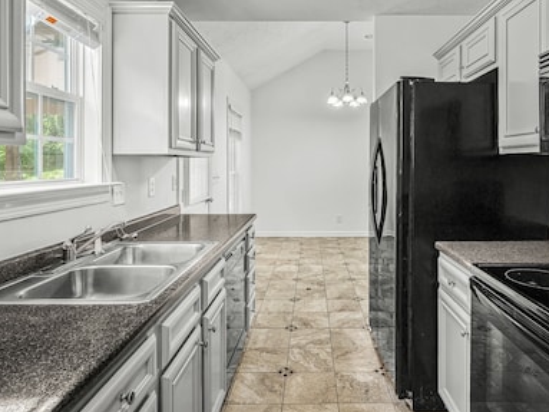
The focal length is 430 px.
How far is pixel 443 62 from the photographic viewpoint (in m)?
2.95

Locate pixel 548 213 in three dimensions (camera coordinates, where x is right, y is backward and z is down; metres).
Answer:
(1.39, -2.08, 0.04)

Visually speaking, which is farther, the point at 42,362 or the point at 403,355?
the point at 403,355

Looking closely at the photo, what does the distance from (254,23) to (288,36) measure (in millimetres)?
1111

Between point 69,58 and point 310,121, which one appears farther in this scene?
point 310,121

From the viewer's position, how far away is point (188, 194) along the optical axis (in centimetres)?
405

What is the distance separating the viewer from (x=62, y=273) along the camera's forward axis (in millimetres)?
1682

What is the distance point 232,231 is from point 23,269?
43.5 inches

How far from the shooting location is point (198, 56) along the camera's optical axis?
112 inches

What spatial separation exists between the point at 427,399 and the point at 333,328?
4.00 ft

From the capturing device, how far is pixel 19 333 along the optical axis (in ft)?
3.57

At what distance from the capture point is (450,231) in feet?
6.96

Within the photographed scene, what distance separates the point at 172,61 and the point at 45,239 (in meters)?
1.11

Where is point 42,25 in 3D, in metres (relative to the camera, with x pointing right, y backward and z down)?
(-1.01, -1.96, -0.80)

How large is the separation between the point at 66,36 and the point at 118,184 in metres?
0.76

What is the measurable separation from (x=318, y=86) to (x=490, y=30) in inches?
207

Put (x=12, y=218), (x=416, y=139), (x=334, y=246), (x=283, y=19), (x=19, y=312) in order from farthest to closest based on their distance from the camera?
(x=334, y=246), (x=283, y=19), (x=416, y=139), (x=12, y=218), (x=19, y=312)

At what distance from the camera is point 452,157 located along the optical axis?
2075mm

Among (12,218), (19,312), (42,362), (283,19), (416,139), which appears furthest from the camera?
(283,19)

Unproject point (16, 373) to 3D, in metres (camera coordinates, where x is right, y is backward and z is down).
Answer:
(-0.47, -0.88, 0.31)

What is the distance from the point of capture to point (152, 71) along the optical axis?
2.32 m

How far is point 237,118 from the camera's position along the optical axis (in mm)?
6113

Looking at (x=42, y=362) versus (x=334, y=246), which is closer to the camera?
(x=42, y=362)
